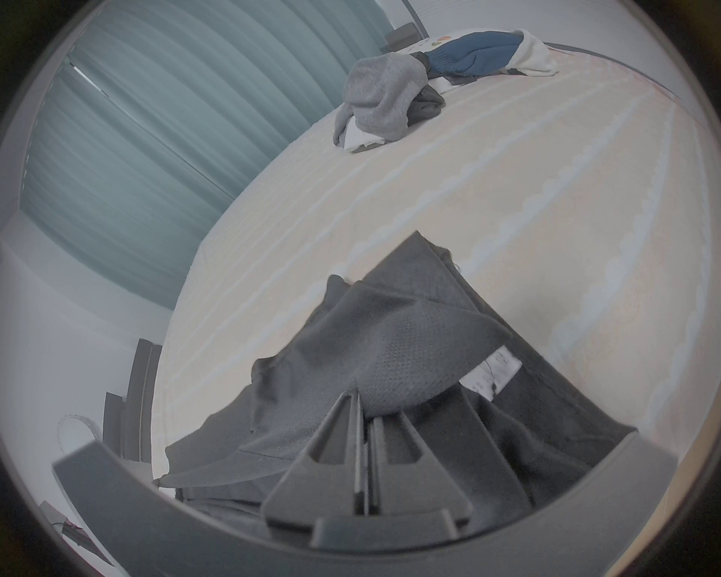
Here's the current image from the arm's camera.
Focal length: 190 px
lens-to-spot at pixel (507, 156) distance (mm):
138
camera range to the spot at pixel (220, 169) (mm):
1048
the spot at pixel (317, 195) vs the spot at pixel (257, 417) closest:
spot at pixel (257, 417)
